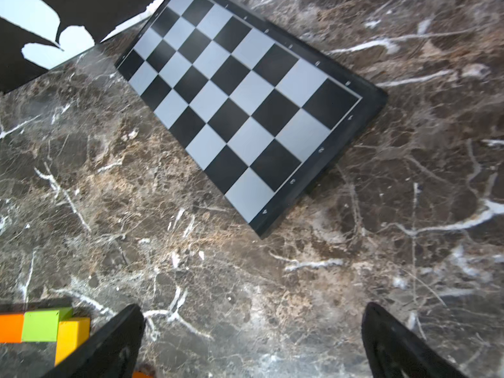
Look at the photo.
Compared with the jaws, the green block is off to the left.
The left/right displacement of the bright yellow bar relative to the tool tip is 0.189 m left.
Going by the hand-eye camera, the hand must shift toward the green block down.
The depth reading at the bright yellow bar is 0.233 m.
